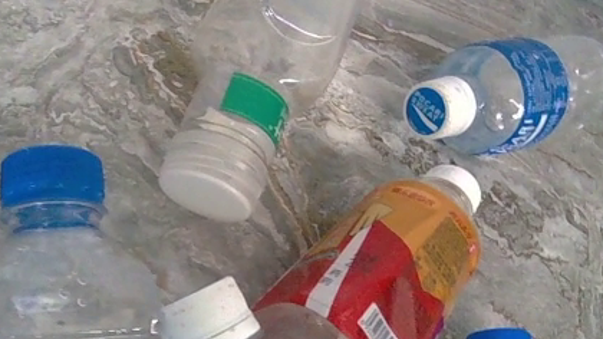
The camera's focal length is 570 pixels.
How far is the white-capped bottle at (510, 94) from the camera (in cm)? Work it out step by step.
True span ≈ 5.8 cm
Endpoints: (504, 40), (516, 149)
Apparent span = √((516 - 504)² + (149 - 40)²) = 110 px
Distance = focal length × true span / apparent span = 570 × 5.8 / 110 = 30.1 cm
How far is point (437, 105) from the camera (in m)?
0.280
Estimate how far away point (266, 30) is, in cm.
22.2
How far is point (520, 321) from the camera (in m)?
0.321
